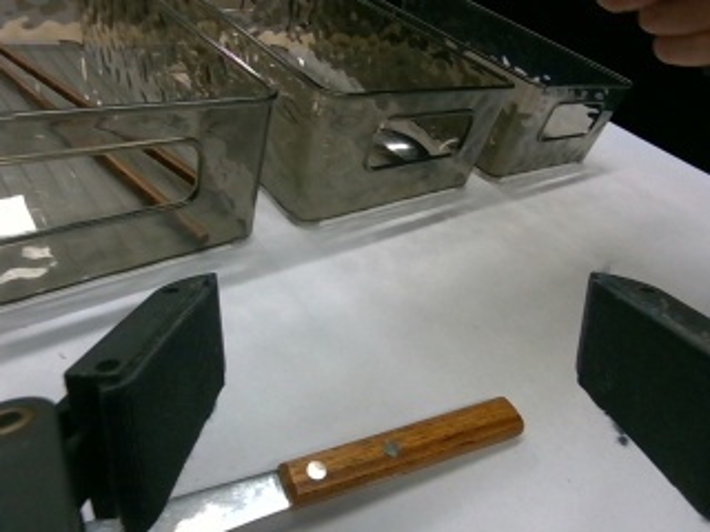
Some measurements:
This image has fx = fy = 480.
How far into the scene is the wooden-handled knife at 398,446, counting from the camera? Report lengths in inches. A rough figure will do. 6
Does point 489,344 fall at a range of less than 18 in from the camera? Yes
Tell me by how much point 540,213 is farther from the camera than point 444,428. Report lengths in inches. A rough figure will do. 7
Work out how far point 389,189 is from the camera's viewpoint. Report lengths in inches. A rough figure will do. 11
